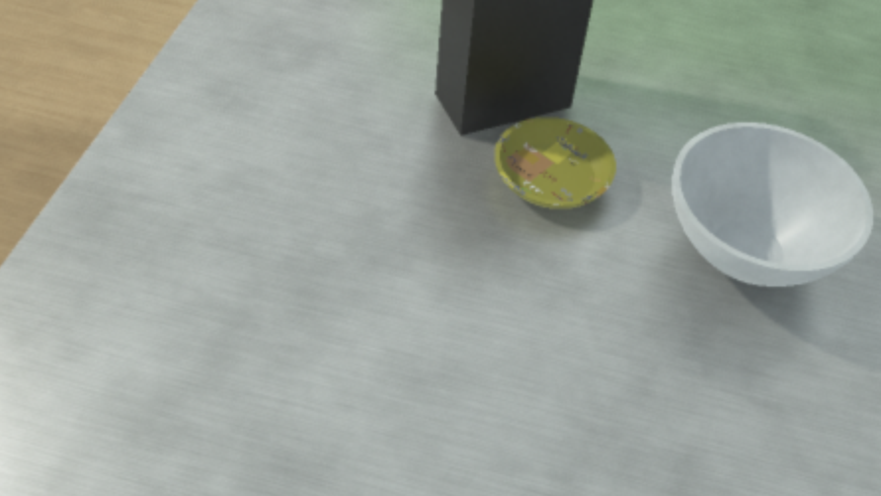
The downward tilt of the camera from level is 50 deg.
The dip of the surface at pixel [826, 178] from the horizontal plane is 69 deg.
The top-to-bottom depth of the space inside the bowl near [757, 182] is 5 centimeters.
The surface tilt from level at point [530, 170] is 0 deg.
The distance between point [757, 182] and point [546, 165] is 13 centimeters.
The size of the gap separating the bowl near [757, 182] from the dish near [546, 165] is 4 centimeters.
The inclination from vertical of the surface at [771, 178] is 35 deg.
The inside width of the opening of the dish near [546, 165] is 7 centimeters.
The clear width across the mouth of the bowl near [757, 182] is 11 centimeters.
